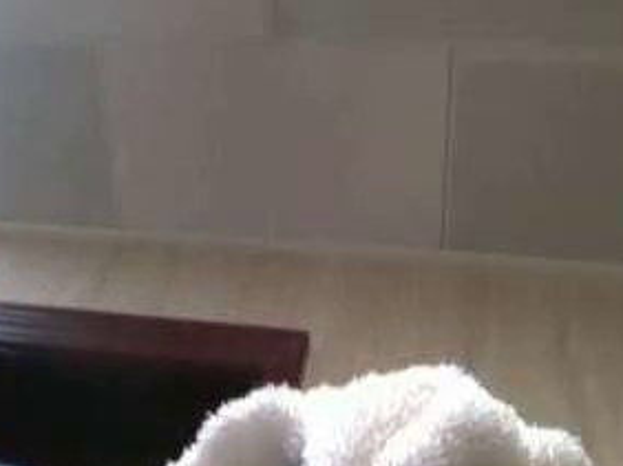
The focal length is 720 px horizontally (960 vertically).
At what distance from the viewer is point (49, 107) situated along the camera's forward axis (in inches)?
51.22

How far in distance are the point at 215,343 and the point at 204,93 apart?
0.338m

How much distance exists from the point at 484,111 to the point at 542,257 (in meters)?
0.220

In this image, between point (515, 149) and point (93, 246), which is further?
point (93, 246)

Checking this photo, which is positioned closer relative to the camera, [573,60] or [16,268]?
[573,60]

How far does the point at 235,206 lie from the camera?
1.302 m

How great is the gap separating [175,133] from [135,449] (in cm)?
41.9

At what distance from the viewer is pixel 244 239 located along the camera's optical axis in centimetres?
132.3

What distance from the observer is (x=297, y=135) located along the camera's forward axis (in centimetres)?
122.7

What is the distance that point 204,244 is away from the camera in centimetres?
134.2

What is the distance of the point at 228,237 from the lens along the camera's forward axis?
4.358 feet

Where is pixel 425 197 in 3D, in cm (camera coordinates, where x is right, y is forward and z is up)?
(19.3, 122.3, 4.7)

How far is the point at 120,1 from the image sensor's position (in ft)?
3.943

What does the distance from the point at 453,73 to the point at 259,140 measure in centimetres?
34.0

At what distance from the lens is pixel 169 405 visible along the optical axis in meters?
1.093

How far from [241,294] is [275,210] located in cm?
13.6

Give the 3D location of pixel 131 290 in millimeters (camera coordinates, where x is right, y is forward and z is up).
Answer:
(-318, 1259, -74)

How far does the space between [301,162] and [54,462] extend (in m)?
0.547

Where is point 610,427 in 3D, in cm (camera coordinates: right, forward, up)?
(39.9, 95.0, -19.3)

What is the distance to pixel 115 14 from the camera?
3.977 feet
